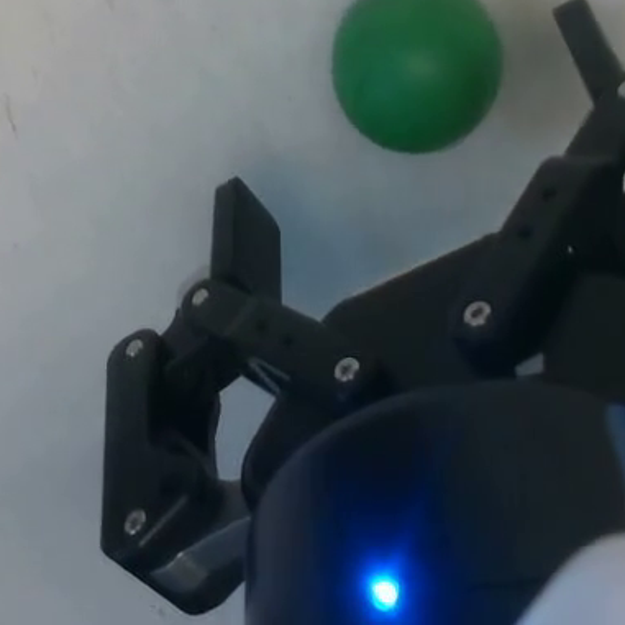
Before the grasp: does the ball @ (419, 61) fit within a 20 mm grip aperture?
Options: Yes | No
No
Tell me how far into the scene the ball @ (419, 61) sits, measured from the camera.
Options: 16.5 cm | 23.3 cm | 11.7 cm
23.3 cm
